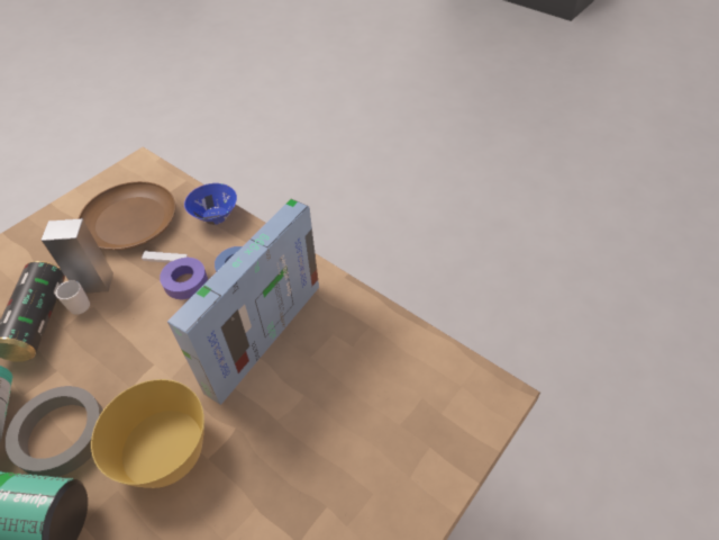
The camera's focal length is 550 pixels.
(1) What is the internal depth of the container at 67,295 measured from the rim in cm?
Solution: approximately 3.5 cm
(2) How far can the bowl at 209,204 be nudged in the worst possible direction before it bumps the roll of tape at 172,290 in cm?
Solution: approximately 6.6 cm
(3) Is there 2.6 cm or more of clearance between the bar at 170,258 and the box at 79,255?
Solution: yes
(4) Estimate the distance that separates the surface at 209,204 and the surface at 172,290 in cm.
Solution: approximately 18.6 cm
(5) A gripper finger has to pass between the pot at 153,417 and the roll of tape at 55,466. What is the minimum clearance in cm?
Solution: approximately 2.1 cm
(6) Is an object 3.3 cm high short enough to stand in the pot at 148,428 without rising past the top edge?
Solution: yes
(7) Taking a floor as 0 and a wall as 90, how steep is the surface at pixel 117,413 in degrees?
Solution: approximately 76°
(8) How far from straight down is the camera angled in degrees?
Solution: approximately 40°
